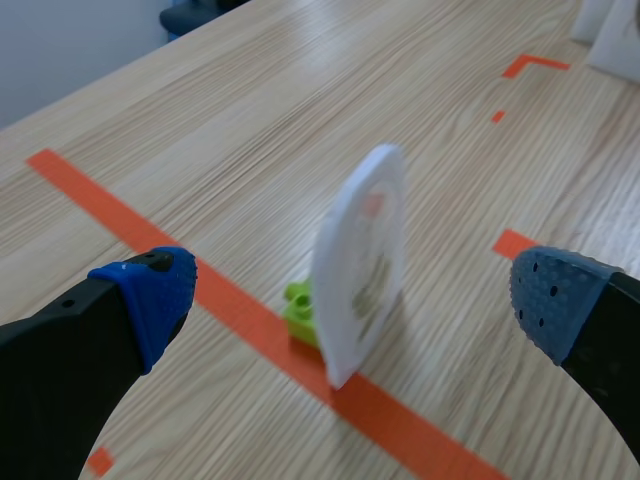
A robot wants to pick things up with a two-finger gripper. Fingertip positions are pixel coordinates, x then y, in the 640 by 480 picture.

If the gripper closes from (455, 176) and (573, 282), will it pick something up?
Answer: No

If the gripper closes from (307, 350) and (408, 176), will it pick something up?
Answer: Yes

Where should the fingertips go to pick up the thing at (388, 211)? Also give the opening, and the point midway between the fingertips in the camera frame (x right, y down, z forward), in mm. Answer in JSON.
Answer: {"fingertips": [[325, 196], [409, 308]], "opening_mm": 56, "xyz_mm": [13, -1, 134]}

